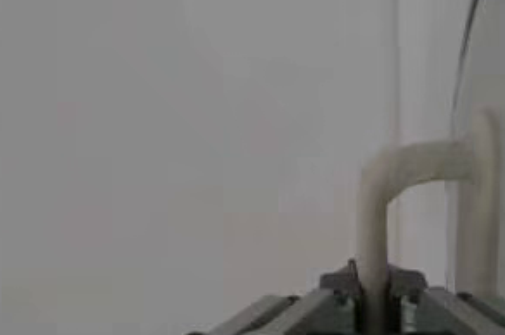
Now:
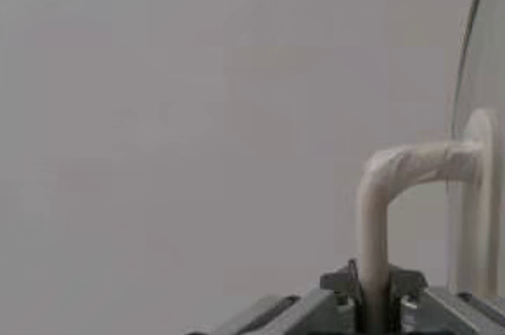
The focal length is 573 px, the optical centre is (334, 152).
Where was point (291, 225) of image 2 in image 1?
out of view
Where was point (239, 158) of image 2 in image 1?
out of view
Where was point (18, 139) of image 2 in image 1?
out of view
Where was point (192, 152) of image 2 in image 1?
out of view
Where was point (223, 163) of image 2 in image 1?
out of view
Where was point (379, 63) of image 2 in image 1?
out of view
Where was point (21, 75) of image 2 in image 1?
out of view
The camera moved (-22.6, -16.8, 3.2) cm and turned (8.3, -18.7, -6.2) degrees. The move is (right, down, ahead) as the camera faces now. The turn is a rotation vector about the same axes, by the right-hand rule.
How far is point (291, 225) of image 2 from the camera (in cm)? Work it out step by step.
In image 1: out of view, so can't triangulate
Depth ≈ 49.1 cm
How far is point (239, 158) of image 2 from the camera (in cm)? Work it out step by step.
In image 1: out of view, so can't triangulate
Depth ≈ 50.0 cm
